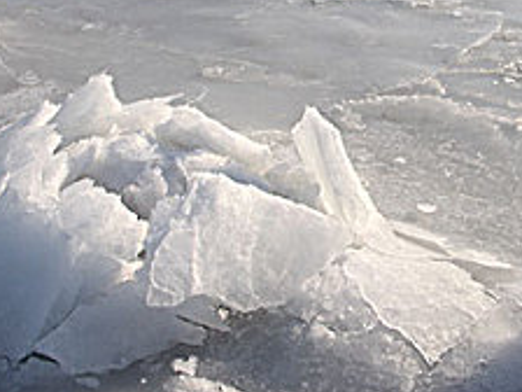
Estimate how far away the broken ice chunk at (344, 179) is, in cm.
184.3
